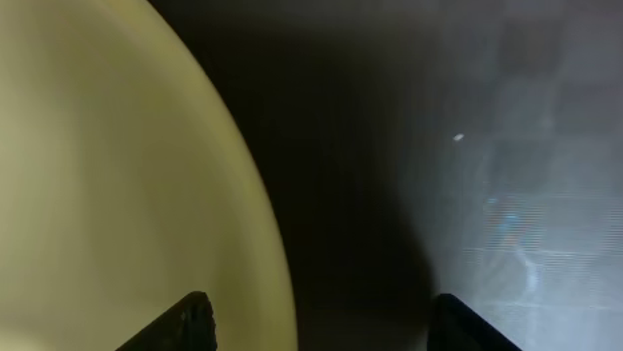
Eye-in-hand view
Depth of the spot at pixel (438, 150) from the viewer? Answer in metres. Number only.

0.096

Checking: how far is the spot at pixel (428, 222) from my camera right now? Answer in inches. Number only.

3.9

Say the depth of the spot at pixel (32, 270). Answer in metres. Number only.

0.114

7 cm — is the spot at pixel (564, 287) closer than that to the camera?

no

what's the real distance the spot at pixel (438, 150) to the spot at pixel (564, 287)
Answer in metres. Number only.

0.043

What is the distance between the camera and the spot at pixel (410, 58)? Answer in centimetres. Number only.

9.3

